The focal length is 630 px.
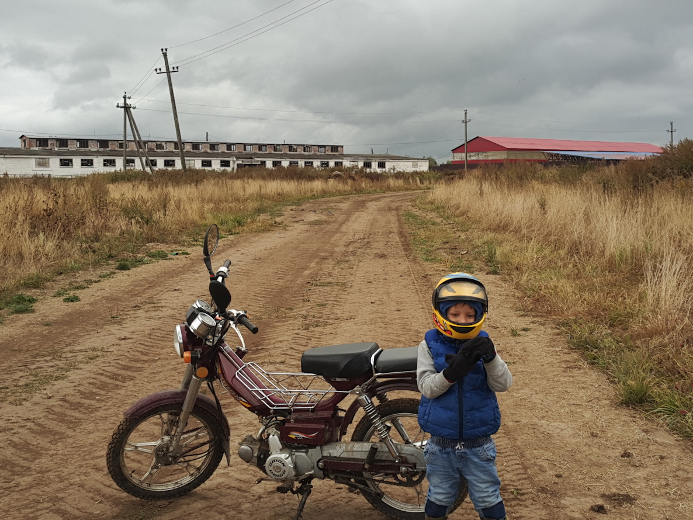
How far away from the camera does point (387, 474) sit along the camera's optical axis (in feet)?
12.0

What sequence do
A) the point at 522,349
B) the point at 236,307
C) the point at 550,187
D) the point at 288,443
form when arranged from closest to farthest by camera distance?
the point at 288,443
the point at 522,349
the point at 236,307
the point at 550,187

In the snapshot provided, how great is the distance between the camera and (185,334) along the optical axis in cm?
372

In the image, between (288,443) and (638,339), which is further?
(638,339)

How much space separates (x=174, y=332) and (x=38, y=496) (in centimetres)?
366

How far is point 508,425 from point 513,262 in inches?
262

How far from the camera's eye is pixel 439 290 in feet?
9.79

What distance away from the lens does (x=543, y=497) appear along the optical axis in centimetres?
387

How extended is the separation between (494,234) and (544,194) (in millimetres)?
2745

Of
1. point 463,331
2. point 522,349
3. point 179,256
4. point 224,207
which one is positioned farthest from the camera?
point 224,207

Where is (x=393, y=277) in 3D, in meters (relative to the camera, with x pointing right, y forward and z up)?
(0.80, 10.75, -0.30)

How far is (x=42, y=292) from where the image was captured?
9828 mm

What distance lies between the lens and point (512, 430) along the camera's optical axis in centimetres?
483

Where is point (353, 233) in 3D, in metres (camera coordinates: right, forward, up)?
(0.19, 17.61, 0.75)

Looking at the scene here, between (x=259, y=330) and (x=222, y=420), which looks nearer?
(x=222, y=420)

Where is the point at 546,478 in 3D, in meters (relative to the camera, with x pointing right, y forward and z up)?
(1.29, 4.09, -1.41)

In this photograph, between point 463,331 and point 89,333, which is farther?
point 89,333

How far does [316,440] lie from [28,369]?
406cm

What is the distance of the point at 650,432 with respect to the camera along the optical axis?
473cm

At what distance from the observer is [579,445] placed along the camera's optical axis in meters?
4.57

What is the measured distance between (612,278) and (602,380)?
3.60 meters

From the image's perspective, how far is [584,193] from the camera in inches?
606

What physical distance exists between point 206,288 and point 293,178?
112ft
